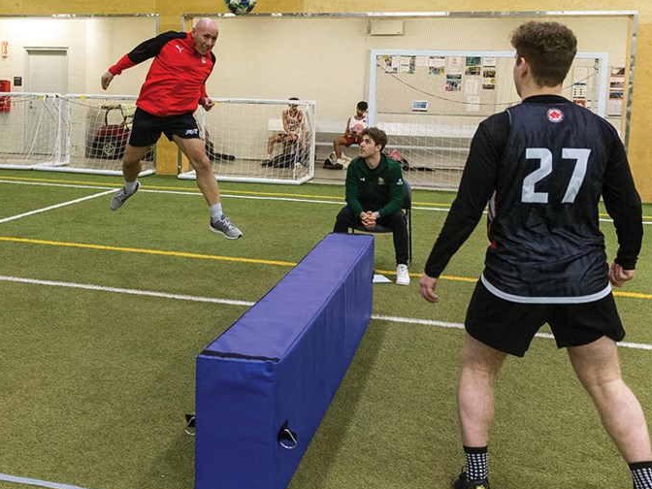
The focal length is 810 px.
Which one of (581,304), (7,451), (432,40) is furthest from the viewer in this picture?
(432,40)

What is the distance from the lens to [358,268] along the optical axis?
15.8ft

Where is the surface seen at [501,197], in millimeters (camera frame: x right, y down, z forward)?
(626, -168, 2886)

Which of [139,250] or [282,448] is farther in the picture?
[139,250]

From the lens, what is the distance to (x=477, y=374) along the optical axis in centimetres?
308

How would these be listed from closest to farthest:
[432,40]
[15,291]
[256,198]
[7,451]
1. [7,451]
2. [15,291]
3. [256,198]
4. [432,40]

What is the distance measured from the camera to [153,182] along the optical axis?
43.2 feet

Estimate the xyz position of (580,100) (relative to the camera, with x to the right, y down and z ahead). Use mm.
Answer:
(3943, -2230, 12502)

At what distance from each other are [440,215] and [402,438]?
22.8 ft

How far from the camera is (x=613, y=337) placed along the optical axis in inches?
114

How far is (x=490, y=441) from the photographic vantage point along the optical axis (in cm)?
367

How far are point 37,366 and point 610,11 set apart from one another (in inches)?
402

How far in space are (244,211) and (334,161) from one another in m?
5.63

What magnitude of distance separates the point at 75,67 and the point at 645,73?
11.4 meters

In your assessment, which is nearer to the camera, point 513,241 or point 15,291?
point 513,241

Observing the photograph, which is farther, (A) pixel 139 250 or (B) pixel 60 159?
(B) pixel 60 159

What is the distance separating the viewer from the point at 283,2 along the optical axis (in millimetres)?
13143

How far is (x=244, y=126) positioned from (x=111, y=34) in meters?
3.29

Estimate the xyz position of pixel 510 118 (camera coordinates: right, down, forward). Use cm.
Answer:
(64, -43, 280)

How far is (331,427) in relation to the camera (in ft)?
12.5

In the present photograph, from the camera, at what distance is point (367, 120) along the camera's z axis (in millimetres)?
14896

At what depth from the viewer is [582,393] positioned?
14.0ft

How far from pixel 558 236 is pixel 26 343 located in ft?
11.1
